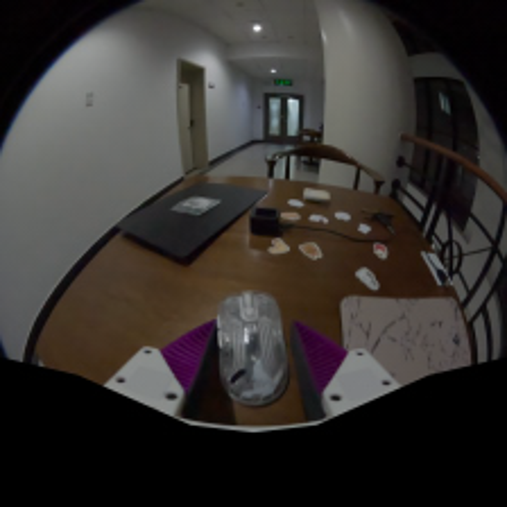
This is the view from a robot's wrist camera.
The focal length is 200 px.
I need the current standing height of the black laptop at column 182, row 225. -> 19 mm
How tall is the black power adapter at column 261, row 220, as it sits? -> 34 mm
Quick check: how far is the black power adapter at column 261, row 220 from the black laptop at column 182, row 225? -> 150 mm
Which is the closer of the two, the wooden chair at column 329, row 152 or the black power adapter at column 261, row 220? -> The black power adapter
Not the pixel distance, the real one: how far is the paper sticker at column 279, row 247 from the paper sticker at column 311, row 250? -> 53 mm
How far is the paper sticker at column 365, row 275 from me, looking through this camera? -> 268 mm
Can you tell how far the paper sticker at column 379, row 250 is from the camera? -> 317 mm
